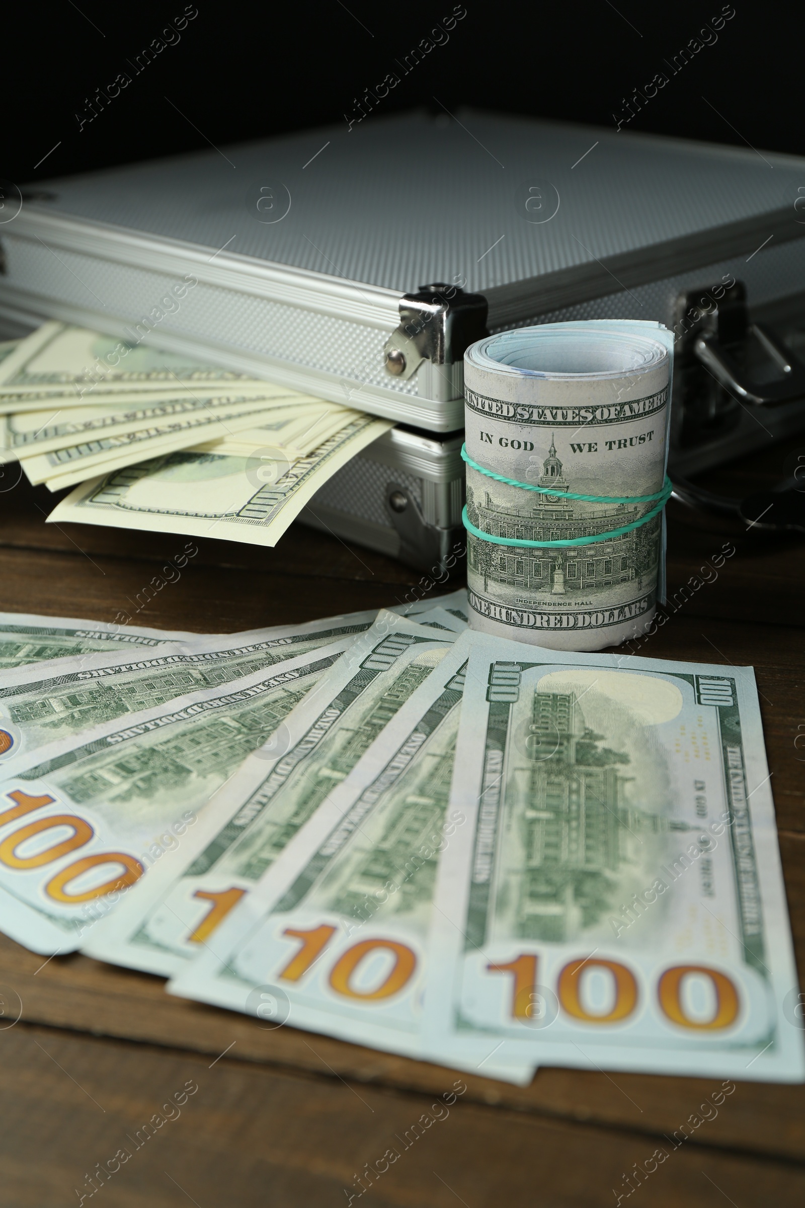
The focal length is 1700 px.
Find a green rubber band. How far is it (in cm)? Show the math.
Position in the image: (570, 493)
Edges: (464, 459), (666, 500)
Size in pixels = √((666 - 464)² + (500 - 459)²) = 206 px
Actual size ≈ 5.2 cm
Depth = focal length · actual size / size in pixels = 1700 · 5.2 / 206 = 42.9 cm
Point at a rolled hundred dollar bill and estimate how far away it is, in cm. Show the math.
Position in the image: (563, 458)
Edges: (555, 649), (577, 323)
Size in pixels = √((577 - 555)² + (649 - 323)²) = 327 px
Actual size ≈ 8.0 cm
Depth = focal length · actual size / size in pixels = 1700 · 8.0 / 327 = 41.6 cm
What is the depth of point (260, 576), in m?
0.481
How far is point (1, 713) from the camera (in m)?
0.411
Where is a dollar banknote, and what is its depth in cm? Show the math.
Position in the image: (270, 800)
Edges: (122, 963), (422, 626)
Size in pixels = √((422 - 122)² + (963 - 626)²) = 451 px
Actual size ≈ 10.0 cm
Depth = focal length · actual size / size in pixels = 1700 · 10.0 / 451 = 37.7 cm
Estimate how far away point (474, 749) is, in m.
0.391
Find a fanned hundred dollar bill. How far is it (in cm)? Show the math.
Position in the image: (354, 893)
Edges: (300, 1027), (462, 643)
Size in pixels = √((462 - 300)² + (1027 - 643)²) = 417 px
Actual size ≈ 8.5 cm
Depth = focal length · actual size / size in pixels = 1700 · 8.5 / 417 = 34.7 cm
